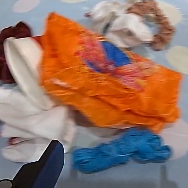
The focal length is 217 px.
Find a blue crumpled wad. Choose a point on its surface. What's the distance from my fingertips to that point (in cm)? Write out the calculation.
Where the fingertips would meet: pixel (125, 139), depth ≈ 13.1 cm
Blue crumpled wad: pixel (121, 154), depth ≈ 17.0 cm
Forward = object depth - fingertip depth = 17.0 - 13.1 = 3.9 cm
Right of the fingertips ≈ -0.3 cm
Down from the fingertips ≈ 2.3 cm
Distance = √(forward² + right² + down²) = √(3.9² + (-0.3)² + 2.3²) = 4.5 cm
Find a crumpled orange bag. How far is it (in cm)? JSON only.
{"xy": [103, 80], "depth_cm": 18.4}
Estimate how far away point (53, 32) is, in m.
0.169
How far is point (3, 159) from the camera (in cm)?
17.2
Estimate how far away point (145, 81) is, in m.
0.222
